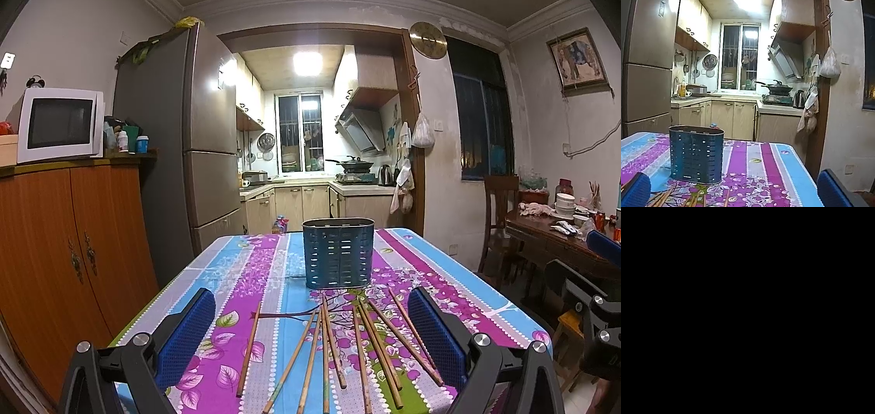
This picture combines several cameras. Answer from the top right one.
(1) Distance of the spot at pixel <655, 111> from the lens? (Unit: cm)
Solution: 132.7 centimeters
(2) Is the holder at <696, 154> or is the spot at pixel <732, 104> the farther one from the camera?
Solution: the spot at pixel <732, 104>
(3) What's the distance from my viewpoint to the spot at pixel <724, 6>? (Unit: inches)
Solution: 124.0 inches
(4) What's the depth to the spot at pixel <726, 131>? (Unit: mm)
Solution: 3492 millimeters
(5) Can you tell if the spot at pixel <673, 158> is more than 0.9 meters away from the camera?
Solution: no
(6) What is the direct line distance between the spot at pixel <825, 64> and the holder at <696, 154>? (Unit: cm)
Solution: 140.5 centimeters
